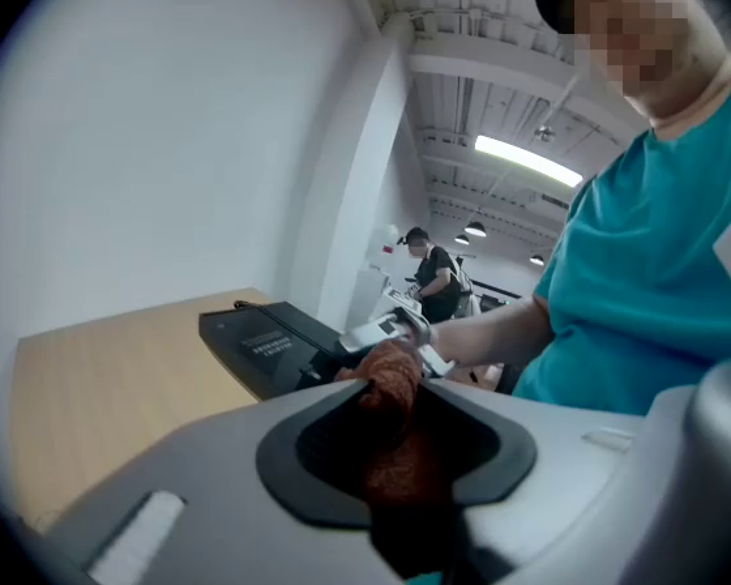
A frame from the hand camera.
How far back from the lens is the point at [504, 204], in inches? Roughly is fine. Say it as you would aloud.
One hundred thirty-four inches
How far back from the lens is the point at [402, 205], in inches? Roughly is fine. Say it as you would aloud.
One hundred eleven inches
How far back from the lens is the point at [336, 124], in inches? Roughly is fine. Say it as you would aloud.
Thirty-seven inches
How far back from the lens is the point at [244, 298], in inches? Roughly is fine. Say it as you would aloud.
Thirty-two inches
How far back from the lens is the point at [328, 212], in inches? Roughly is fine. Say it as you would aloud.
Forty-one inches
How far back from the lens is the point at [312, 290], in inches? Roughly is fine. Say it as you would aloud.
Forty-six inches
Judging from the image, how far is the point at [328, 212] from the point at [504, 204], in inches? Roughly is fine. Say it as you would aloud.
One hundred sixty-five inches
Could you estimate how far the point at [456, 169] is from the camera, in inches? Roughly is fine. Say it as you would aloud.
One hundred twenty inches
